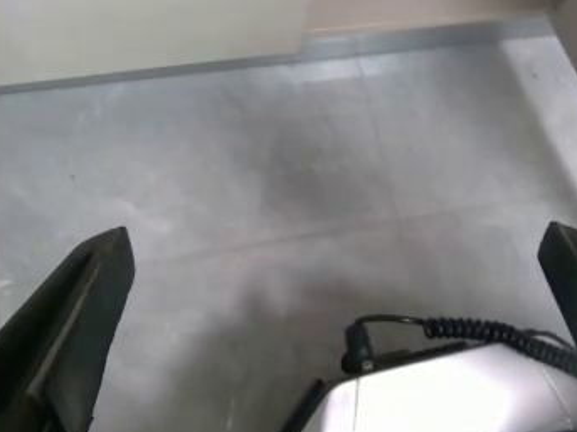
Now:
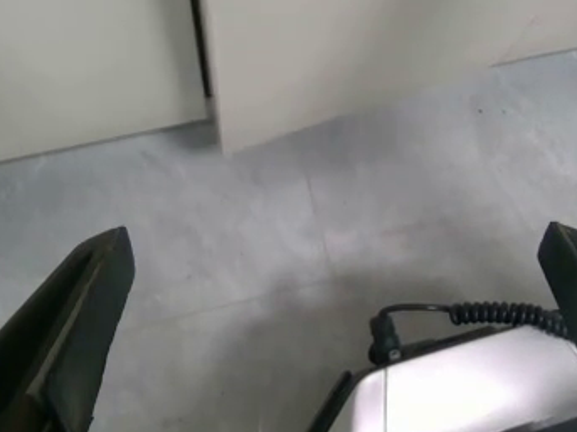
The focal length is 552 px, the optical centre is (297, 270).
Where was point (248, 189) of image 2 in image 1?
[318, 129]
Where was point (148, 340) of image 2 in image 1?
[220, 265]
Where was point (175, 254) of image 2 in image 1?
[247, 186]
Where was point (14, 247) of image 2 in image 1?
[92, 167]
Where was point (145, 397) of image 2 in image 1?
[215, 319]
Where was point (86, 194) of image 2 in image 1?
[164, 121]
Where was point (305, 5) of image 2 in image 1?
out of view
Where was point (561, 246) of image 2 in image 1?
on the gripper
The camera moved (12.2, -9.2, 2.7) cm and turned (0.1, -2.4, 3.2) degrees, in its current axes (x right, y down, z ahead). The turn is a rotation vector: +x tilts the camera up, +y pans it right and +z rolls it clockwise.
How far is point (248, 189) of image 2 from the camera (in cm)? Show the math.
In image 1: (318, 129)
Lens distortion: small
With the camera's turn undone = (318, 129) rotated by (-0.1, 2.4, -3.2) degrees = (333, 128)
Disparity in x = 333 − 248 = 85 px
Pixels from centre = 333 − 297 = 36 px
Depth = (focal length × move right − pixels from centre × move ahead) ÷ disparity = (552 × 12.2 − 36 × 2.7) ÷ 85 = (6734.4 − 97.2) ÷ 85 = 6637.2 ÷ 85 = 78.1 cm
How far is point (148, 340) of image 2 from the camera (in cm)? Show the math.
In image 1: (220, 265)
Lens distortion: small
With the camera's turn undone = (220, 265) rotated by (-0.1, 2.4, -3.2) degrees = (243, 270)
Disparity in x = 243 − 148 = 95 px
Pixels from centre = 243 − 297 = -54 px
Depth = (focal length × move right − pixels from centre × move ahead) ÷ disparity = (552 × 12.2 − (-54) × 2.7) ÷ 95 = (6734.4 − (-145.8)) ÷ 95 = 6880.2 ÷ 95 = 72.4 cm
